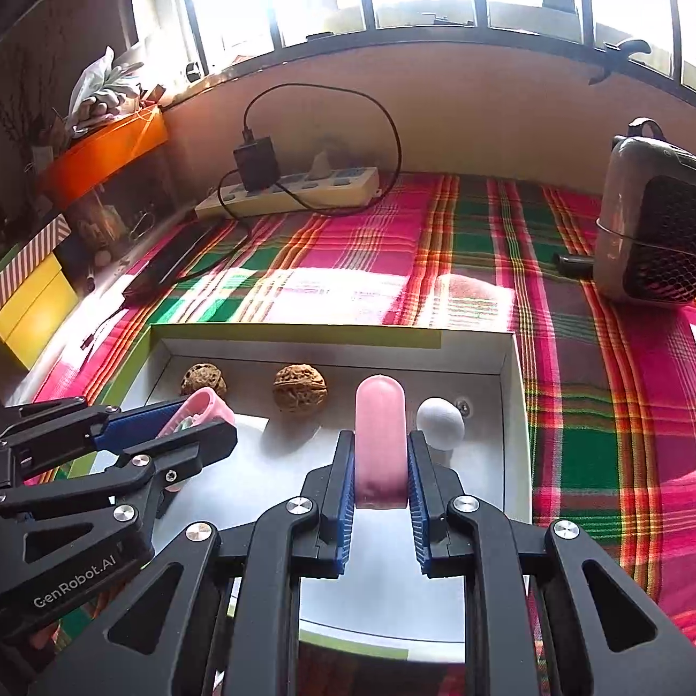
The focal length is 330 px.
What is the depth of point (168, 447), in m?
0.105
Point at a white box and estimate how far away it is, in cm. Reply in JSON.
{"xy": [508, 429], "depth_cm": 14.9}
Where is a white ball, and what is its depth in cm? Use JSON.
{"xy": [440, 423], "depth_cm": 14.4}
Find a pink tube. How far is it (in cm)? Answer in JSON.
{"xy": [380, 429], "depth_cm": 10.9}
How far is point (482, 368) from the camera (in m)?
0.176
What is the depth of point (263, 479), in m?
0.157
